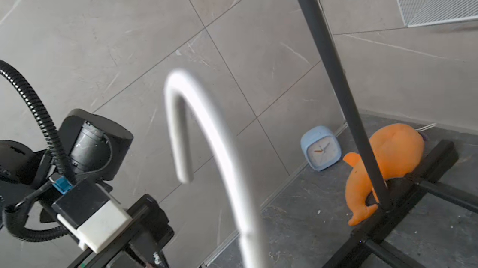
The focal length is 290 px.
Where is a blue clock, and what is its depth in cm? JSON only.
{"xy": [318, 143], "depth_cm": 73.8}
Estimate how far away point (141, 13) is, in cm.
60.3
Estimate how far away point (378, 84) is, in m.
0.783
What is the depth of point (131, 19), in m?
0.597
